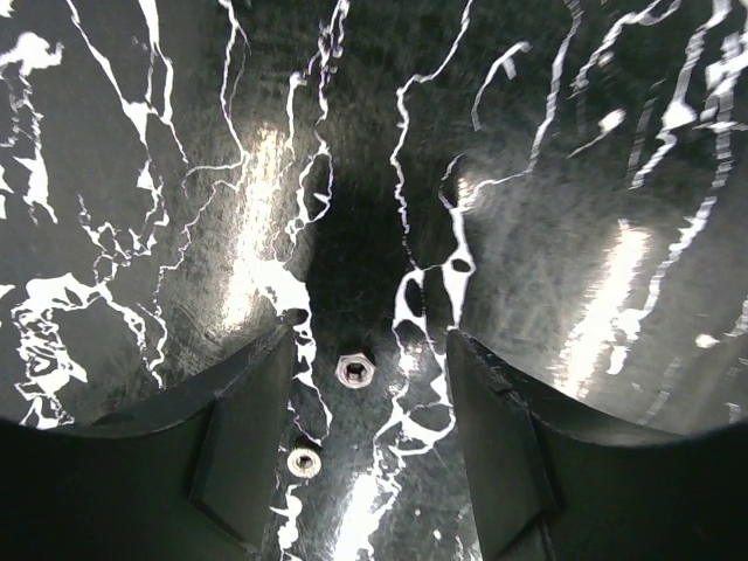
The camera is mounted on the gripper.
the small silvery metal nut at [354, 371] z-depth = 17.0 cm
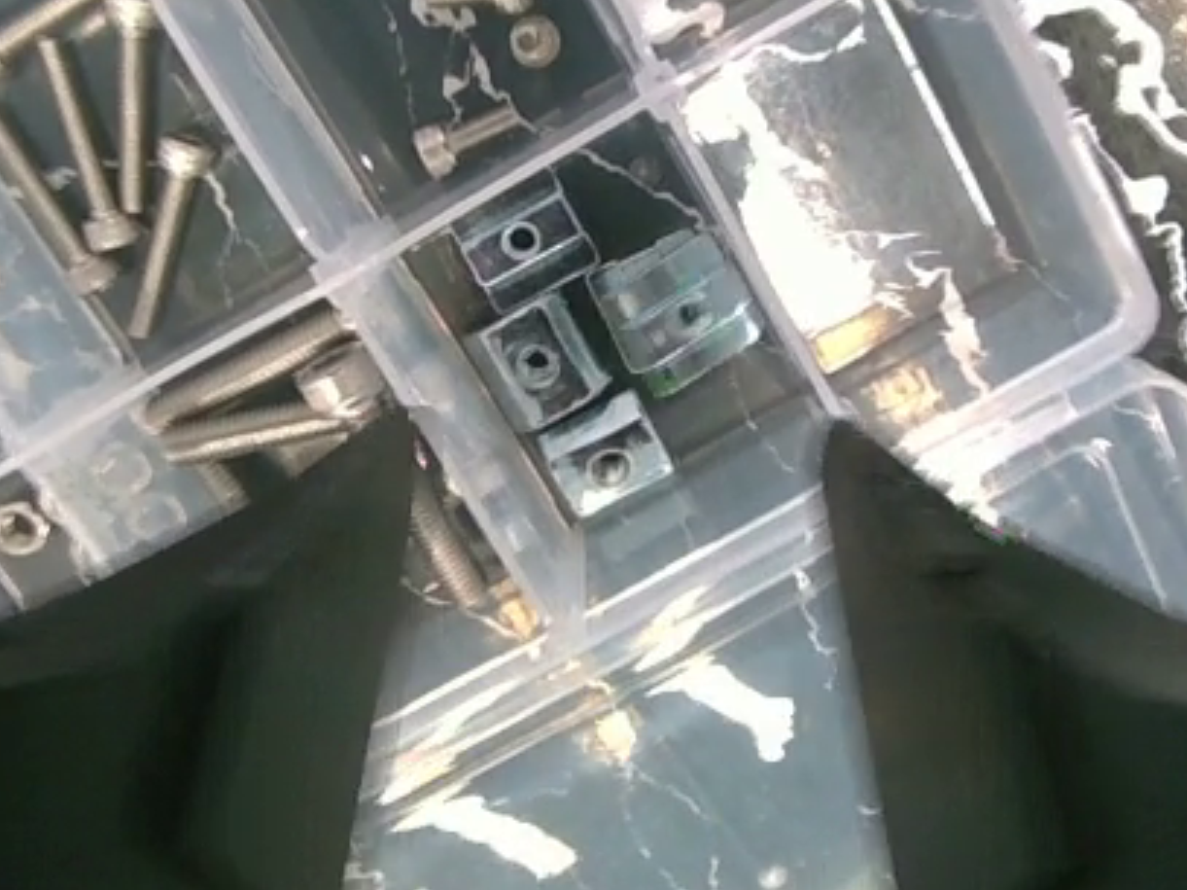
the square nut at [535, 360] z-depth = 19.2 cm
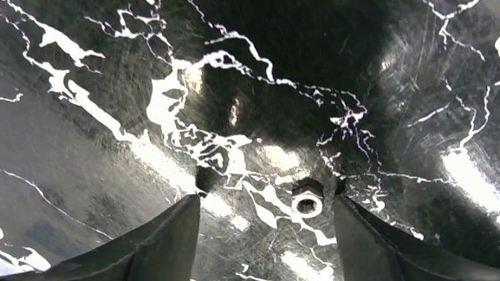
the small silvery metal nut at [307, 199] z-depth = 14.9 cm
